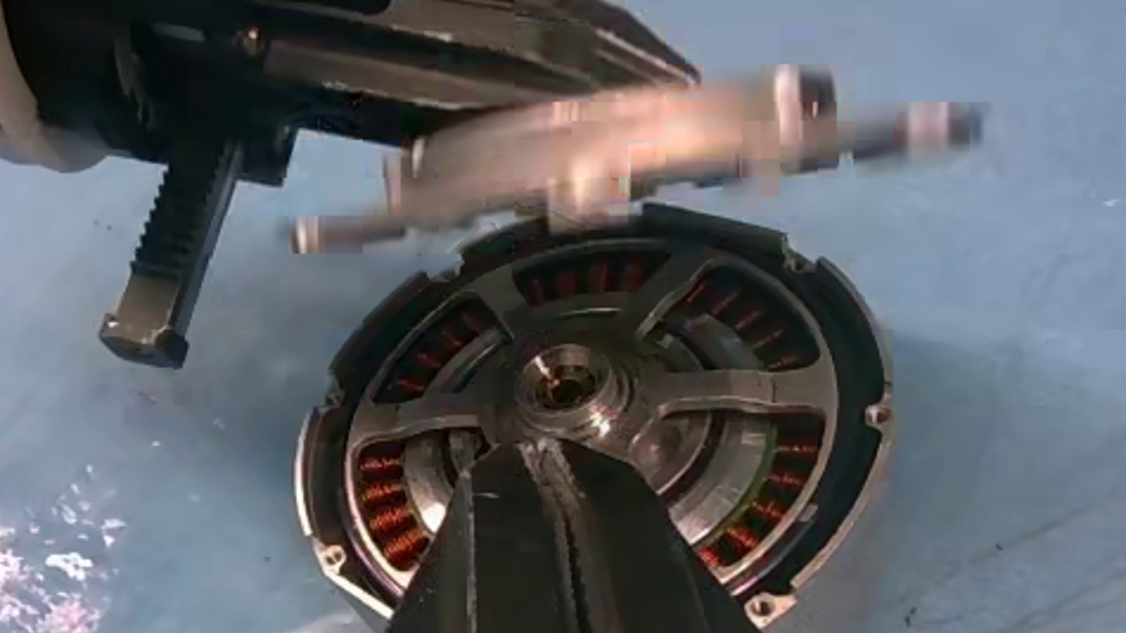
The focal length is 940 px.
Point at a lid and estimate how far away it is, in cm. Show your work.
Pixel: (629, 155)
Opposite edges: (624, 89), (640, 195)
Apparent span = √((640 − 624)² + (195 − 89)²) = 107 px
Physical span ≈ 1.5 cm
Depth = focal length × physical span ÷ apparent span = 940 × 1.5 ÷ 107 = 13.2 cm
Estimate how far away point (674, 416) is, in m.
0.15
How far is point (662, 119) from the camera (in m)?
0.12
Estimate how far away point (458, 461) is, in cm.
14.7
